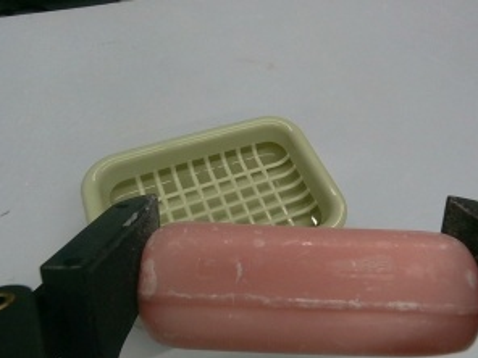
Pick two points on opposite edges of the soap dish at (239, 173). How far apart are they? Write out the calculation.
Real size: about 12.2 cm
Edge pixels: (91, 168), (327, 173)
Apparent size = sqrt((327 - 91)^2 + (173 - 168)^2) = 236 px
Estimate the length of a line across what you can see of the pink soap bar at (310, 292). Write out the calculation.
Real size: about 2.3 cm
Edge pixels: (308, 351), (313, 227)
Apparent size = sqrt((313 - 308)^2 + (351 - 227)^2) = 124 px
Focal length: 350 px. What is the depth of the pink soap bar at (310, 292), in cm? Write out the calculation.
Distance = focal length * real size / apparent size = 350 * 2.3 / 124 = 6.5 cm
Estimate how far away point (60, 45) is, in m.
0.272
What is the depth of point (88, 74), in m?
0.258
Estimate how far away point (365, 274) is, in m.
0.066
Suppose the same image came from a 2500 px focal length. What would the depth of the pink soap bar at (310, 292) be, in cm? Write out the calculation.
Distance = focal length * real size / apparent size = 2500 * 2.3 / 124 = 46.4 cm
